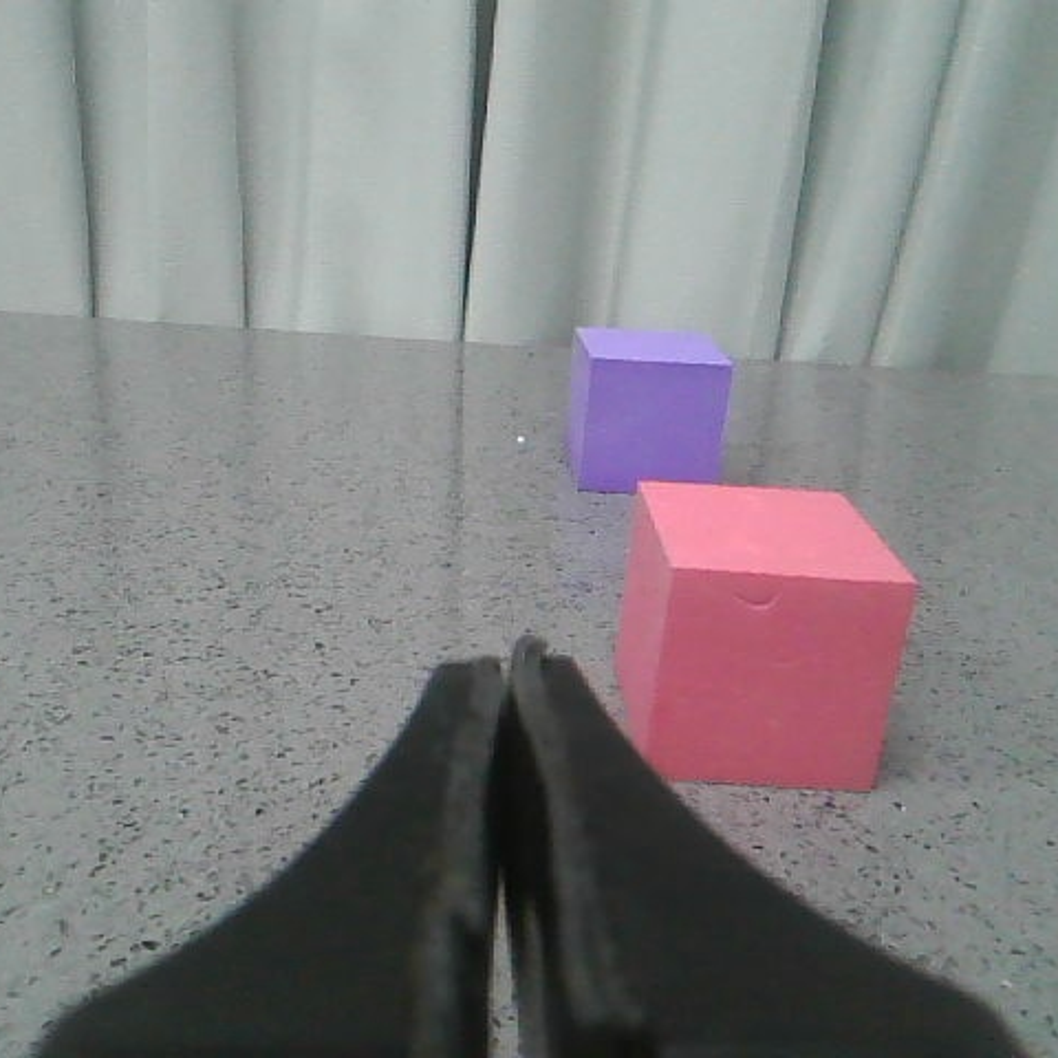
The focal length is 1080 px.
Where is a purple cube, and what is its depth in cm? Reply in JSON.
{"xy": [649, 391], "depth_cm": 45.9}
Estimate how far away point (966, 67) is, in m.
0.648
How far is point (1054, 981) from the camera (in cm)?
22.7
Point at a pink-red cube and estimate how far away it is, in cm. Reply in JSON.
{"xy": [768, 600], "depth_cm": 26.4}
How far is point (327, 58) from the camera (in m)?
0.644
